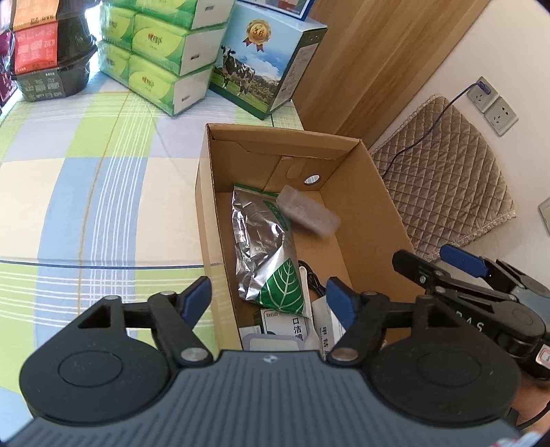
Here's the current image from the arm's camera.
the silver tea pouch compared to the cardboard box near (268, 48), nearer	the silver tea pouch
the silver tea pouch real width	2.8 inches
